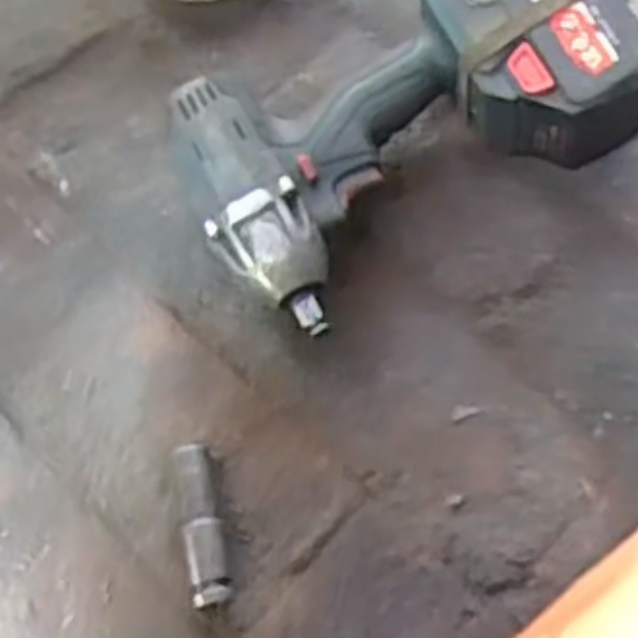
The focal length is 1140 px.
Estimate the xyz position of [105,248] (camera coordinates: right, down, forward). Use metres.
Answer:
(-0.121, -0.041, 0.667)

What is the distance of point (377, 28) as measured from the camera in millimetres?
707

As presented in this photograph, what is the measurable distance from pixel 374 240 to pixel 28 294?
7.68 inches

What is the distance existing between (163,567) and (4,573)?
8.1 centimetres

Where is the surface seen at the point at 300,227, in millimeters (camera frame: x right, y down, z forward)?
(-9, -49, 605)

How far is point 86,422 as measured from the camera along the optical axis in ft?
2.059

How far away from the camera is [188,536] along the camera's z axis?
1.919ft

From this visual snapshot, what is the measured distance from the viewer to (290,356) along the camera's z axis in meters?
0.629

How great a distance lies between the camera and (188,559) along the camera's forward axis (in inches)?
22.95

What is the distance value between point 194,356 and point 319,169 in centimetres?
12.1

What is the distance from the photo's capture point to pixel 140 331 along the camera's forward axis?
64.6 centimetres

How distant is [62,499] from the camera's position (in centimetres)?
61.8

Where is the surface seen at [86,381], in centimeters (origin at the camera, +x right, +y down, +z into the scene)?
(-12.4, 3.3, 63.7)

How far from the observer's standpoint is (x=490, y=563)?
591mm

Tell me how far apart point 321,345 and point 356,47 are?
19.8cm

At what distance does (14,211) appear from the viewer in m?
0.678

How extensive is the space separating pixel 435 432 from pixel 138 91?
279 mm

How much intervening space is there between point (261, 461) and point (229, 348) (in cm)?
6.6
